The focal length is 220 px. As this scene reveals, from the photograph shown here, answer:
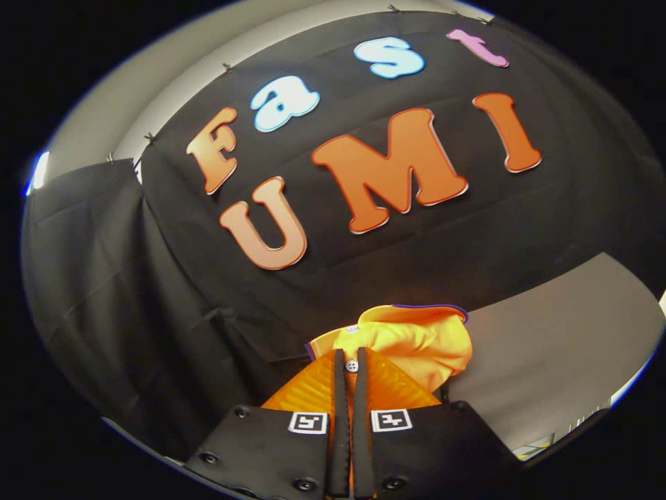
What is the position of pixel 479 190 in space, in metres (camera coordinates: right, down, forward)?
(0.428, -0.205, 0.533)

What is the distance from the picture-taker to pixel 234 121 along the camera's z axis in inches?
24.31

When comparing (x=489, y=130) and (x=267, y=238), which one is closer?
(x=489, y=130)

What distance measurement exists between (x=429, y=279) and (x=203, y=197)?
3.003 feet

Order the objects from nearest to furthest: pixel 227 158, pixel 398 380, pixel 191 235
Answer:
pixel 398 380 < pixel 227 158 < pixel 191 235

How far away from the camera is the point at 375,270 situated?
71.4 cm

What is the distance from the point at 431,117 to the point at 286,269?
74.0 cm

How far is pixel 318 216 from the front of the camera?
67.9 centimetres

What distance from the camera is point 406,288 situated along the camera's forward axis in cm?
71.7

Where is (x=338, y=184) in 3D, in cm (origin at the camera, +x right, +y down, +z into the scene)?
(1.5, -21.8, 62.5)

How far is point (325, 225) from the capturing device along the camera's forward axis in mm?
687

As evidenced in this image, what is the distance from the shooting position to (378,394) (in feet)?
0.286

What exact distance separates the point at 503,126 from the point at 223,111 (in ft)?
3.194

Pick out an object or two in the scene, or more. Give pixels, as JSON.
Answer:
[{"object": "black cloth wall", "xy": [130, 292]}, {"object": "small white button", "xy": [352, 365]}, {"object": "yellow-orange garment", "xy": [417, 339]}]

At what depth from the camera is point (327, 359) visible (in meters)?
0.127

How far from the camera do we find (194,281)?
0.826 m

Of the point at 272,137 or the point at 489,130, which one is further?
the point at 272,137

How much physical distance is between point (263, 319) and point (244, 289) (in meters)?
0.170
